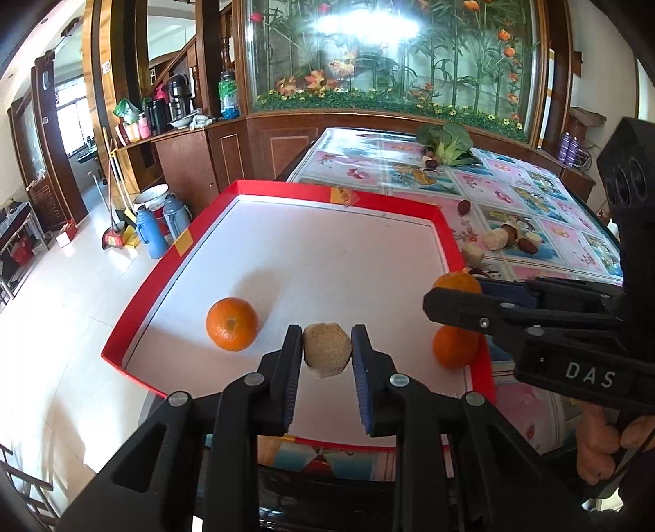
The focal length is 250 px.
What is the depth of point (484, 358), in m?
0.136
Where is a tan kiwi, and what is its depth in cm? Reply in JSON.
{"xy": [327, 350], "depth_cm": 11.6}
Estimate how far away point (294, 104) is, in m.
1.167
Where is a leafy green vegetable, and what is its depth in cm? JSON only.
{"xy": [446, 143], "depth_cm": 44.3}
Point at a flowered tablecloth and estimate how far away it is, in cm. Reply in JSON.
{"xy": [531, 192], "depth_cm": 41.8}
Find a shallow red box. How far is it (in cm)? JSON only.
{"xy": [282, 187], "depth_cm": 29.6}
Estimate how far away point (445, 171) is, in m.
0.448
